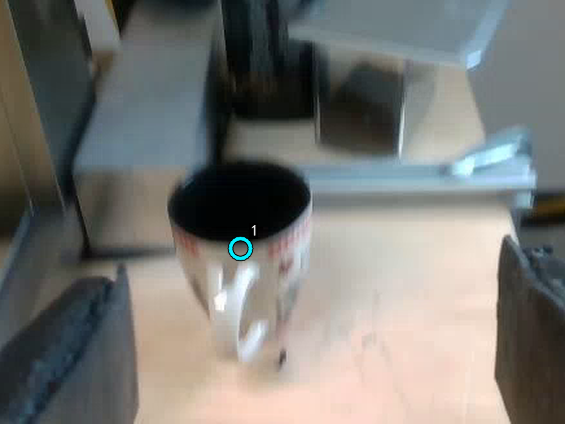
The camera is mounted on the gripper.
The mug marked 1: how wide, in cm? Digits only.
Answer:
7
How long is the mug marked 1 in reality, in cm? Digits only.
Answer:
12
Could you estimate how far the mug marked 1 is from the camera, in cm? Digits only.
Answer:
42
